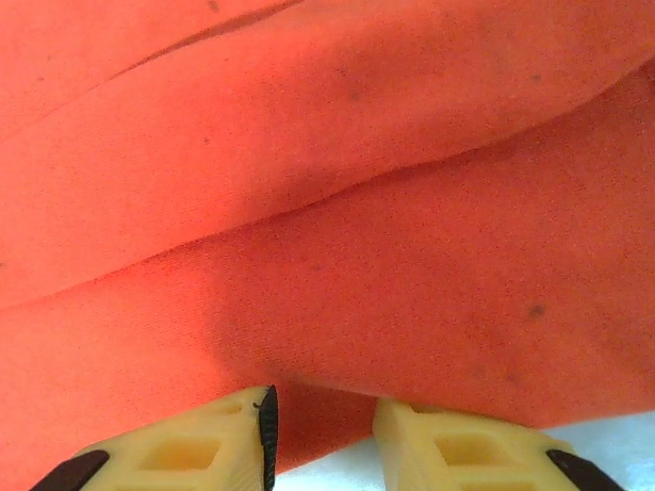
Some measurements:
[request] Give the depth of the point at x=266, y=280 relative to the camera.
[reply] In camera coordinates, the point at x=266, y=280 has a depth of 3.4 inches.
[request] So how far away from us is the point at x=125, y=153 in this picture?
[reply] The range from the camera to the point at x=125, y=153 is 3.5 inches.
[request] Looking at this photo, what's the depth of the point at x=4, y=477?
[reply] The camera is separated from the point at x=4, y=477 by 4.0 inches.
